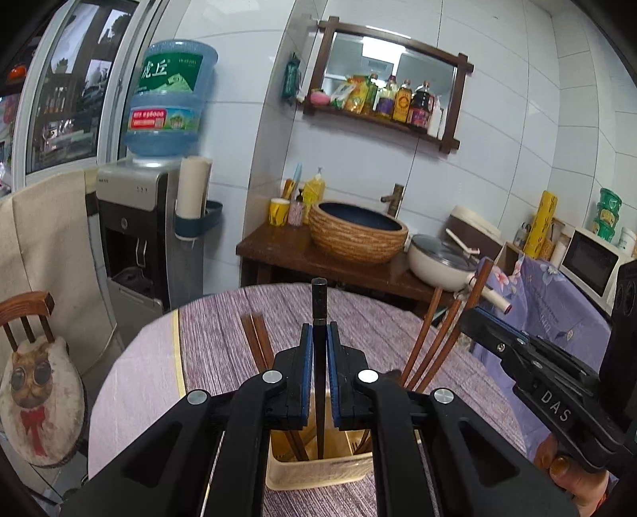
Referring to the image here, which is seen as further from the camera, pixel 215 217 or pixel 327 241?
pixel 327 241

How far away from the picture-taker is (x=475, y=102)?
0.820m

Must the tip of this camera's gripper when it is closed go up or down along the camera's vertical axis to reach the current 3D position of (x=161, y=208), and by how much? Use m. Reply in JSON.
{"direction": "up", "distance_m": 0.194}

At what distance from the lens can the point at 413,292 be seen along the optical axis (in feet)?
2.550

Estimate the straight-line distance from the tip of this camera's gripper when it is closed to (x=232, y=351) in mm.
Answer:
324

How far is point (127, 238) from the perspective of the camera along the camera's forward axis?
627 mm

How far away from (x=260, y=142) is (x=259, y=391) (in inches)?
32.96

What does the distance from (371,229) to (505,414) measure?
64.4 centimetres

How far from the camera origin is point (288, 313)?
1.742ft

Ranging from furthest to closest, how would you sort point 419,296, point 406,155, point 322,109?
1. point 406,155
2. point 322,109
3. point 419,296

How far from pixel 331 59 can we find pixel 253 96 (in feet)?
1.835

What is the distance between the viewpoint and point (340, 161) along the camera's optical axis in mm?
1060

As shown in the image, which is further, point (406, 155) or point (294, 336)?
point (406, 155)

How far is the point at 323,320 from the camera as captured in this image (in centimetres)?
11.8

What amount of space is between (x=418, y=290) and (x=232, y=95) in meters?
0.913

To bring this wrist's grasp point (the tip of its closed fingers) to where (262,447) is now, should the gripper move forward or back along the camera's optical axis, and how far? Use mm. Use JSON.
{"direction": "back", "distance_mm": 81}

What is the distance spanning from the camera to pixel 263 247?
811 millimetres

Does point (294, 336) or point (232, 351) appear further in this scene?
point (294, 336)

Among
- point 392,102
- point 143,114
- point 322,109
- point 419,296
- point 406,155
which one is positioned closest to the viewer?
point 143,114

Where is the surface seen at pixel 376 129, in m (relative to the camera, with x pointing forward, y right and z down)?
(0.976, 0.262, -0.633)

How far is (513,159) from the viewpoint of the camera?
0.899 metres

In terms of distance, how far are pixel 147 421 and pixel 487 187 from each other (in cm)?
148.9

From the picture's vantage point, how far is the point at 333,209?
1008 mm

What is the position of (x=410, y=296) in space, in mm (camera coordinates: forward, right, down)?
(786, 308, 101)

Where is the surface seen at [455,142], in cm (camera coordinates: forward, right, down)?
(90.2, 63.3, -58.2)

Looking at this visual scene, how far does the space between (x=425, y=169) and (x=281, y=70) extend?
775 millimetres

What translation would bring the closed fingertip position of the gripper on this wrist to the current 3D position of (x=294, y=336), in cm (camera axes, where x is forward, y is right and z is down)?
(33.8, -4.9, 10.2)
